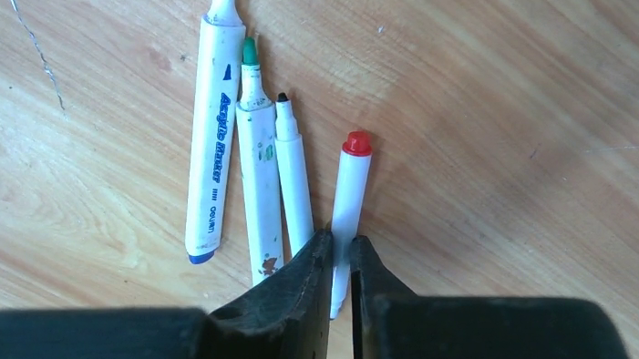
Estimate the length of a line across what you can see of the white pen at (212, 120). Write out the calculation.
Real size ≈ 1.2 cm
Endpoints: (193, 119), (233, 122)
Apparent size = √((233 - 193)² + (122 - 119)²) = 40 px
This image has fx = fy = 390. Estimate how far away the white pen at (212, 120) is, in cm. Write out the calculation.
Depth = focal length × real size / apparent size = 390 × 1.2 / 40 = 11.7 cm
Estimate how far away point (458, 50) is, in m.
0.113
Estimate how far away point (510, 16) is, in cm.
10.6
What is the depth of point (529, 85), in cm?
11.5
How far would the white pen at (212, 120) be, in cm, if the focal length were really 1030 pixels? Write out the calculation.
Depth = focal length × real size / apparent size = 1030 × 1.2 / 40 = 30.9 cm
